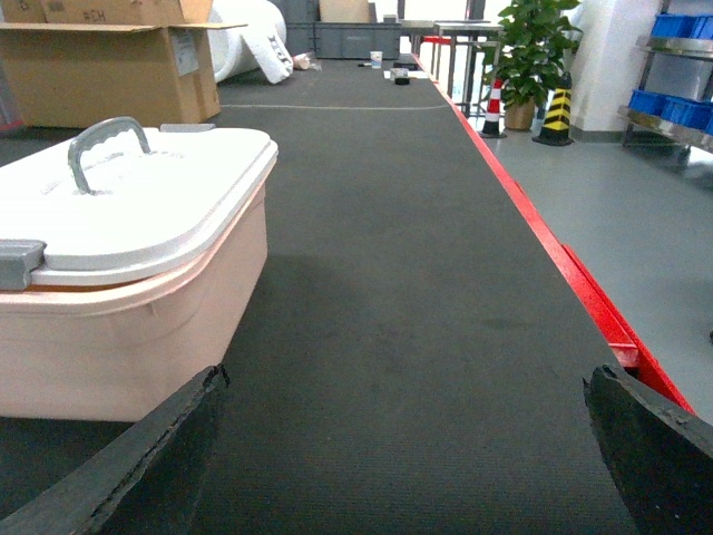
Q: Is the grey arched handle seen at (107, 128) positioned less than 0.2 m from the arm's fingertips?
A: no
